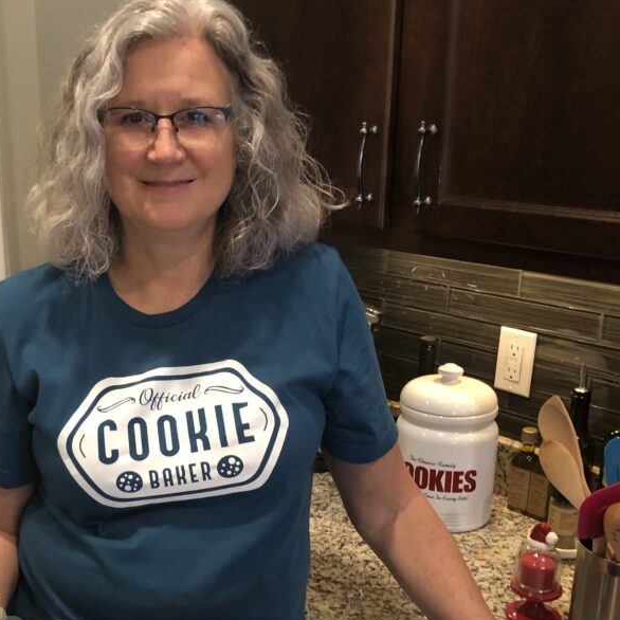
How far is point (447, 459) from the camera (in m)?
1.538
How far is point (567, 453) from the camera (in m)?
1.381
